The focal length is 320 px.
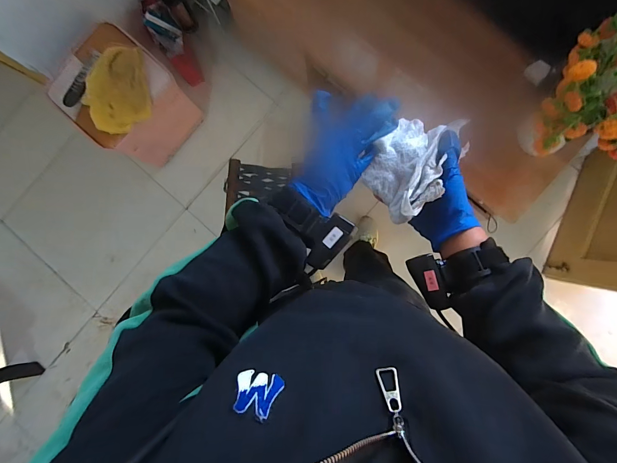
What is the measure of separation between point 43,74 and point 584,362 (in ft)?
5.368

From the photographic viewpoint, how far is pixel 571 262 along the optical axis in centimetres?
122.0

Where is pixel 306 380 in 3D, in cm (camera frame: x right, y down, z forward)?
(-0.2, 10.3, 22.1)

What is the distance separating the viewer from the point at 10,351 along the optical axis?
1660 mm

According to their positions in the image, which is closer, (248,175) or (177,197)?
(248,175)

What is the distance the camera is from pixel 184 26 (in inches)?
54.33

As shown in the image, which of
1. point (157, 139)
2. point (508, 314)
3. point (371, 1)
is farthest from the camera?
point (157, 139)

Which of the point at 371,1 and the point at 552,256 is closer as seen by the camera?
the point at 371,1

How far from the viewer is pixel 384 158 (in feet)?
1.547

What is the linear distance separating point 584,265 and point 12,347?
8.617 feet

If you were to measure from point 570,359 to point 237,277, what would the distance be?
0.334 meters

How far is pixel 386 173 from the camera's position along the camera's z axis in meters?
0.472

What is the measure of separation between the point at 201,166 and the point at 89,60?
0.552 meters

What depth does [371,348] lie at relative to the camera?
0.246 m

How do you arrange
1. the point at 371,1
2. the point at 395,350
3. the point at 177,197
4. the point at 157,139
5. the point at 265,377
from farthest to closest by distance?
the point at 177,197, the point at 157,139, the point at 371,1, the point at 395,350, the point at 265,377

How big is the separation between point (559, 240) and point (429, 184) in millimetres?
1297

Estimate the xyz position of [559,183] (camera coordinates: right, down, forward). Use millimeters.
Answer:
(1113, -213, 1401)

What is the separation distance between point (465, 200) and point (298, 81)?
1128 mm

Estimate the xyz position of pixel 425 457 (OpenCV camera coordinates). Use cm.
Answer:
(6.8, 13.1, 18.6)

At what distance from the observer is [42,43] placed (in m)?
1.107

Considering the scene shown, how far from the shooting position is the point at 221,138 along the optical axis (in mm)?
1471

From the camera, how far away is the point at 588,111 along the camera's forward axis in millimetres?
650
